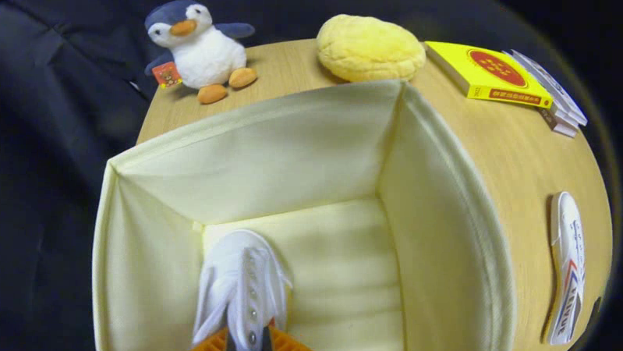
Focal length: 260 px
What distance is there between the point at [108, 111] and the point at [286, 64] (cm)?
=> Looks like 54.5 centimeters.
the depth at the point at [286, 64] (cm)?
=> 42.9 centimeters, roughly.
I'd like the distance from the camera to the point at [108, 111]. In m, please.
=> The depth is 0.561 meters.
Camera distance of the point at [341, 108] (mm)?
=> Roughly 158 millimeters.
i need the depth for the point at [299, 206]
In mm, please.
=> Maybe 257 millimeters.
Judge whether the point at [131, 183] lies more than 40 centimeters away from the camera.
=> No
